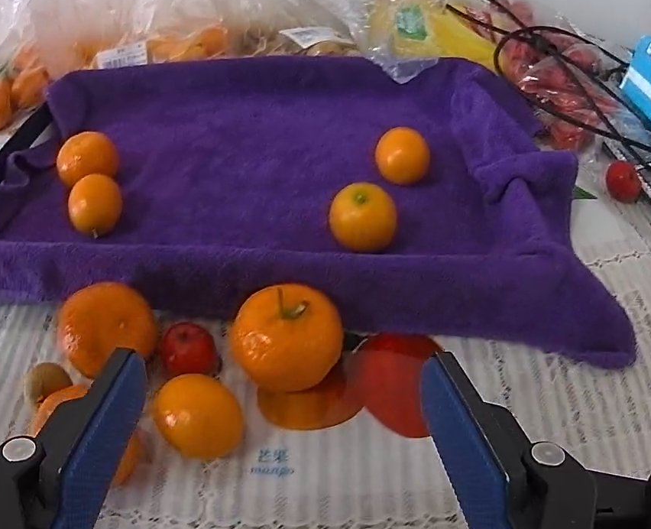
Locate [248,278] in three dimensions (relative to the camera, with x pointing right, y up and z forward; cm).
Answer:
(-3.2, -0.6, 19.5)

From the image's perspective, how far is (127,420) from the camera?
95mm

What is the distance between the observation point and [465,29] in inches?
13.75

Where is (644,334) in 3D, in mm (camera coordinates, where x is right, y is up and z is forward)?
(166, -38, 202)

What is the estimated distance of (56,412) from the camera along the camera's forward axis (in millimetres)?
80

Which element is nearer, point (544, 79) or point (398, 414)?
point (398, 414)

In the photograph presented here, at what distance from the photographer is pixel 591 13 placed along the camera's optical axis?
0.423 metres

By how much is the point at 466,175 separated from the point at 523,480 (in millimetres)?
233

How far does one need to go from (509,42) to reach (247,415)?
1.118 ft

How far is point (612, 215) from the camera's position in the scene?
25.8cm

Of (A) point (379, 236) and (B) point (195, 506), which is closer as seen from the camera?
(B) point (195, 506)

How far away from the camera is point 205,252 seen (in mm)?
193

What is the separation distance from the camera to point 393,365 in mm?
199

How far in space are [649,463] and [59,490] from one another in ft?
0.707

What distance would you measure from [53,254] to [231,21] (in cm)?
23.6

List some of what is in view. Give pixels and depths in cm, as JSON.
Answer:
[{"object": "small red fruit", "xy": [189, 347], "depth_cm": 18.4}, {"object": "purple towel", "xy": [242, 113], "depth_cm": 33.5}]

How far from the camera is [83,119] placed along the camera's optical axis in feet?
1.066

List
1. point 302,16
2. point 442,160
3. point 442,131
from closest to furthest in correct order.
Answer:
1. point 442,160
2. point 442,131
3. point 302,16
